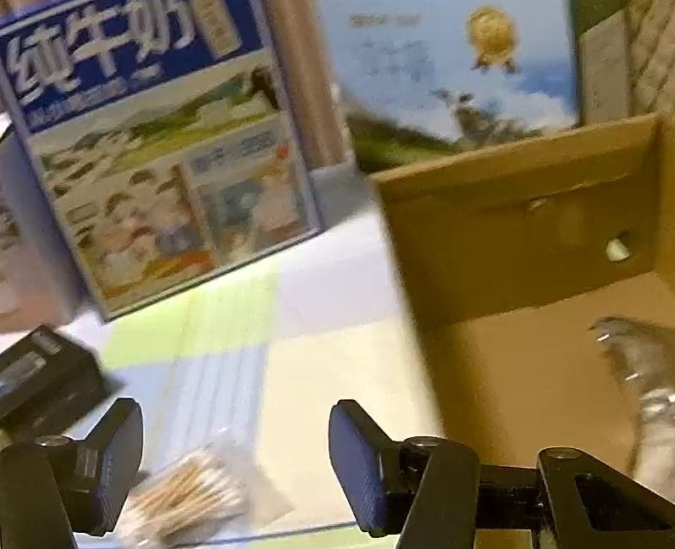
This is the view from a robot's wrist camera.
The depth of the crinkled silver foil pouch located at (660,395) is 29.4cm.
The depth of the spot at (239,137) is 52.7cm.
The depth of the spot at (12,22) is 40.5cm.
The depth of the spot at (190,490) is 35.9cm.
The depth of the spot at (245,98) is 51.3cm.
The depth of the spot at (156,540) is 33.3cm.
